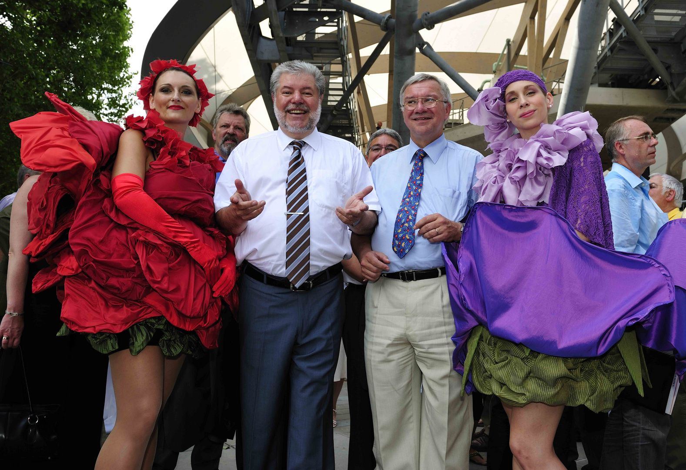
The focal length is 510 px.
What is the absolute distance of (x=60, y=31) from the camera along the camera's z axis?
44.5 ft

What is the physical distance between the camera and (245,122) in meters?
4.31

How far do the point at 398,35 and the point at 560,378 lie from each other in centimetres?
844

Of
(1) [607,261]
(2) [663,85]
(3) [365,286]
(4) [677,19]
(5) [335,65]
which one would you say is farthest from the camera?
(5) [335,65]

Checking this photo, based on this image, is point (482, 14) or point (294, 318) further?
point (482, 14)

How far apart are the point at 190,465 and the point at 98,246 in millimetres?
2278

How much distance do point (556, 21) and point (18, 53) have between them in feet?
70.8

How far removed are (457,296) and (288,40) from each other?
10.0 meters

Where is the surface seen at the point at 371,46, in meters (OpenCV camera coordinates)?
(1.32, -8.65, 23.47)

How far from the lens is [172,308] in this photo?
226cm

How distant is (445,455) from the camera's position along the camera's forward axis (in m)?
2.55

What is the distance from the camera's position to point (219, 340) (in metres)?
2.87

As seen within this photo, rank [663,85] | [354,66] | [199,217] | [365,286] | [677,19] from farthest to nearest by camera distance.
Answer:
[354,66] > [663,85] > [677,19] > [365,286] > [199,217]

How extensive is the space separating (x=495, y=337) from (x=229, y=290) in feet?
4.03

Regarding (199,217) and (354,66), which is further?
(354,66)

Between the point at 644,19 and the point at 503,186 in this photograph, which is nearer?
the point at 503,186

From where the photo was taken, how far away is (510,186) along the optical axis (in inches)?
90.8

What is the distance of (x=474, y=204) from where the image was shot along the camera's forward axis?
2.39 meters

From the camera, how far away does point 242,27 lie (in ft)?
32.7

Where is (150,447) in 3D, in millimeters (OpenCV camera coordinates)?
(-929, 1024, 2461)

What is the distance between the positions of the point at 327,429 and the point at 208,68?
14.5m

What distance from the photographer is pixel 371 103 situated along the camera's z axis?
30781 millimetres

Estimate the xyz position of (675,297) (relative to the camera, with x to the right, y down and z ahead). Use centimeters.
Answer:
(142, 26, 218)
